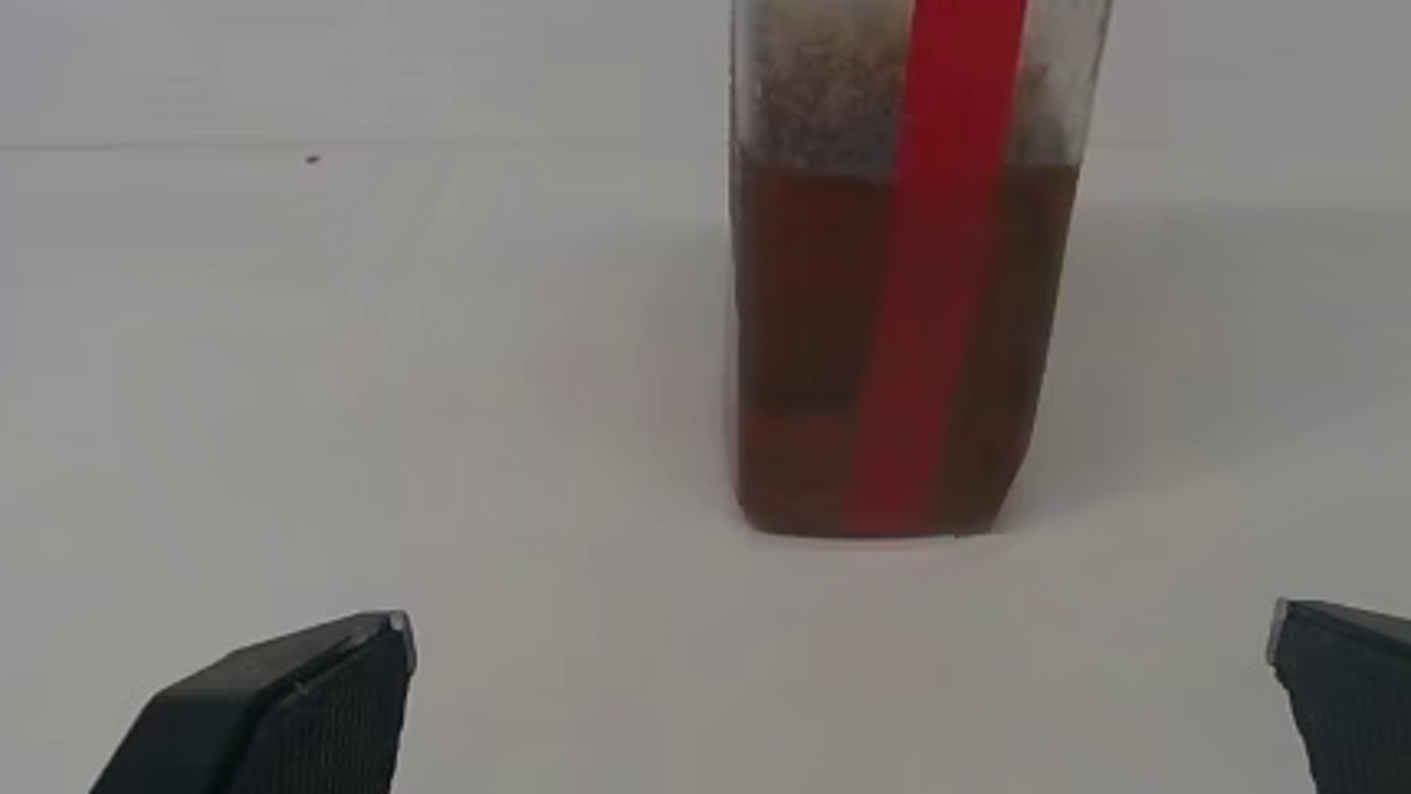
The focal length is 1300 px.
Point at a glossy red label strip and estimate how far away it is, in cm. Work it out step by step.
Location: (982, 24)
Opposite edges: (901, 132), (1006, 145)
Apparent size = √((1006 - 901)² + (145 - 132)²) = 106 px
True size ≈ 1.3 cm
Depth = focal length × true size / apparent size = 1300 × 1.3 / 106 = 15.9 cm
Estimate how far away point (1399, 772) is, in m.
0.084
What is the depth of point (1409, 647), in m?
0.085
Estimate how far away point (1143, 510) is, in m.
0.190
